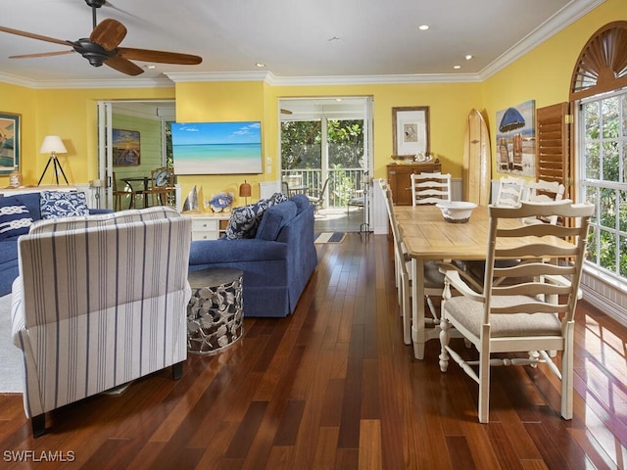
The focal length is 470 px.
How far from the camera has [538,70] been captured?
16.8 ft

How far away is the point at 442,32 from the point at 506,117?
181cm

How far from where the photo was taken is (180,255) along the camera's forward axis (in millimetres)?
2383

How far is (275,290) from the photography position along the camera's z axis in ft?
11.7

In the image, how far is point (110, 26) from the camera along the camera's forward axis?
3361 mm

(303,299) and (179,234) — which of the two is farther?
(303,299)

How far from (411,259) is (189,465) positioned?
1.66 m

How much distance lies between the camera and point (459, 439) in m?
1.94

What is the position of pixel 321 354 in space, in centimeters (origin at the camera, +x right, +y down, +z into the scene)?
(5, 74, 288)

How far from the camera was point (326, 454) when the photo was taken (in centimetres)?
184

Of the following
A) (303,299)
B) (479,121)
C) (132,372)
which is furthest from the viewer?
(479,121)

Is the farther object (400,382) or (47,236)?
(400,382)

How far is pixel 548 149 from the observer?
15.6 feet

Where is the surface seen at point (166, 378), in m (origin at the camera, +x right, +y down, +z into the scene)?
(-0.81, 0.79, 2.56)

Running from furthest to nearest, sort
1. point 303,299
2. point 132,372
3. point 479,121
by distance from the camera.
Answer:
point 479,121 > point 303,299 > point 132,372

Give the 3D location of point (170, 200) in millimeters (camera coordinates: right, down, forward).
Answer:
(-3226, -787, 10547)

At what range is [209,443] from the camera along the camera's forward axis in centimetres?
193

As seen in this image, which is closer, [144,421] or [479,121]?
[144,421]

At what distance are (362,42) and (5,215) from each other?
423 cm

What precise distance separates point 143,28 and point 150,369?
3755mm

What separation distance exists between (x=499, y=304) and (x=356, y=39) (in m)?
3.87

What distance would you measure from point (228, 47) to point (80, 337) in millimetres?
4337

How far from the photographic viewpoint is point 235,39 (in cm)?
516
